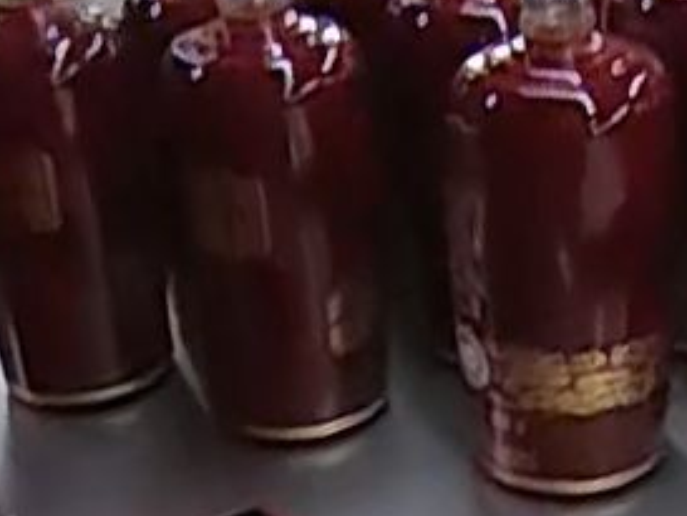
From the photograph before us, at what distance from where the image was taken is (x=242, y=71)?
2.206ft

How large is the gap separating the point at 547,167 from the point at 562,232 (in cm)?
4.1

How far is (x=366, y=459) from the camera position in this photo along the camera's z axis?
2.253 feet

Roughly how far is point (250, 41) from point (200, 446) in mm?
169

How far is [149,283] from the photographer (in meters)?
0.79

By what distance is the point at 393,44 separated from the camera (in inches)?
28.02

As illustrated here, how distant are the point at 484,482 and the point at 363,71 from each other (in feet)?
0.62

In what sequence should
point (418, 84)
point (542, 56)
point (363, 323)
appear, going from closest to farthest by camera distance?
point (542, 56) → point (363, 323) → point (418, 84)

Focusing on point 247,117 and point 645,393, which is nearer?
point 645,393

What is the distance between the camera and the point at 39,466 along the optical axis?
0.69m

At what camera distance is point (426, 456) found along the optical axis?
0.68 m

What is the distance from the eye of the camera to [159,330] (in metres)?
0.82

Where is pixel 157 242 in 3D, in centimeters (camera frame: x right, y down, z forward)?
(-8.6, -0.7, 76.9)

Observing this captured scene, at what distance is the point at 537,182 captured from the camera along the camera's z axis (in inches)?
24.59

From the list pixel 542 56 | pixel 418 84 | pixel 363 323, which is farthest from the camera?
pixel 418 84

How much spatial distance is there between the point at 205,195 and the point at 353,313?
79 mm

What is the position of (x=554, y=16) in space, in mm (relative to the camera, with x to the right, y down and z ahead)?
(76, -87, 592)

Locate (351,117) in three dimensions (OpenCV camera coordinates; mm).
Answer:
(4, -63, 744)

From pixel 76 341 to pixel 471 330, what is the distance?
0.28 m

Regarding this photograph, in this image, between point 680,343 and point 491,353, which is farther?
point 680,343

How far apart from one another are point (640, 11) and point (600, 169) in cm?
11.4

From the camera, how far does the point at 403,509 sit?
645 mm
